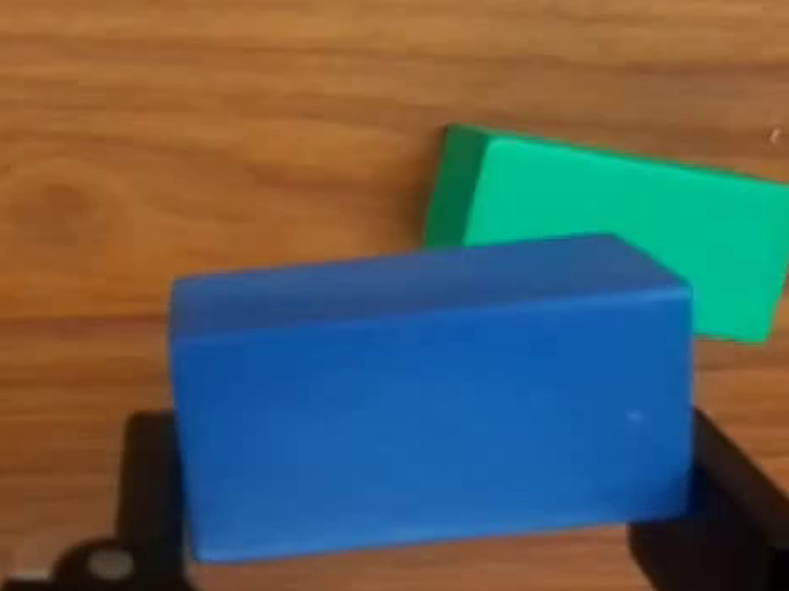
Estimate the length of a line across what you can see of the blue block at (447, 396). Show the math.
True size ≈ 6.4 cm
Opposite edges: (178, 423), (690, 372)
Size in pixels = sqrt((690 - 178)^2 + (423 - 372)^2) = 515 px
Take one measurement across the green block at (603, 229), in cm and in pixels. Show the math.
True size ≈ 6.7 cm
Opposite edges: (430, 192), (787, 269)
Size in pixels = sqrt((787 - 430)^2 + (269 - 192)^2) = 365 px
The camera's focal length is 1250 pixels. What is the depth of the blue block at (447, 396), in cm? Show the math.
Distance from the camera = focal length * true size / size in pixels = 1250 * 6.4 / 515 = 15.5 cm
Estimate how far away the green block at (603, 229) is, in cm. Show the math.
Distance from the camera = focal length * true size / size in pixels = 1250 * 6.7 / 365 = 22.9 cm
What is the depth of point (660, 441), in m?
0.156
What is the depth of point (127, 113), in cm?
25.3
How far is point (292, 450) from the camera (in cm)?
15.8
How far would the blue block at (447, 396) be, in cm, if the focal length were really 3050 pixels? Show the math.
Distance from the camera = focal length * true size / size in pixels = 3050 * 6.4 / 515 = 37.9 cm
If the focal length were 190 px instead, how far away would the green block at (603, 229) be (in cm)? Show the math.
Distance from the camera = focal length * true size / size in pixels = 190 * 6.7 / 365 = 3.5 cm
